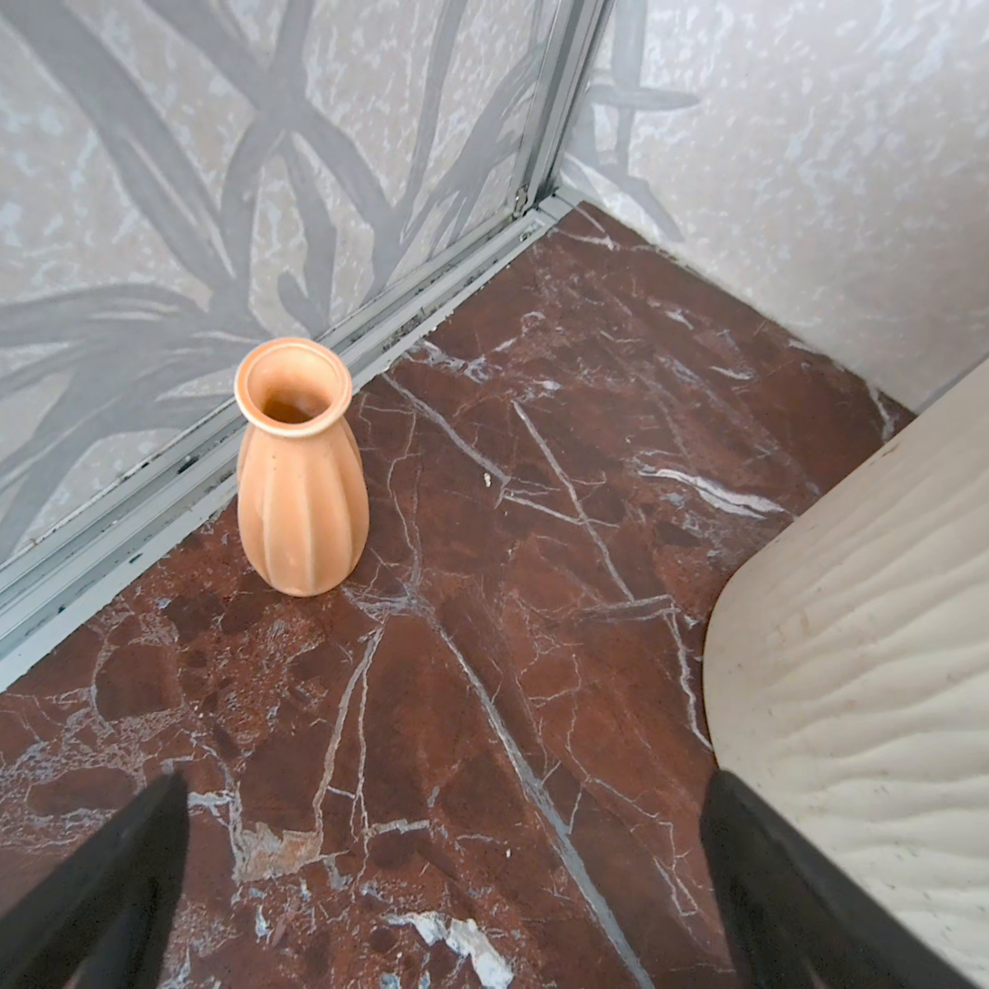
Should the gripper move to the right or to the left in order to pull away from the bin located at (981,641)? left
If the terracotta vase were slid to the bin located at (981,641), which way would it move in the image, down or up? down
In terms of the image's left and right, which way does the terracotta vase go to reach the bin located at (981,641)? right
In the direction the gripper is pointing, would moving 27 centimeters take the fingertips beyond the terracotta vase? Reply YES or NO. YES
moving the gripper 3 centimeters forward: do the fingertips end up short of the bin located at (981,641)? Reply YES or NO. YES
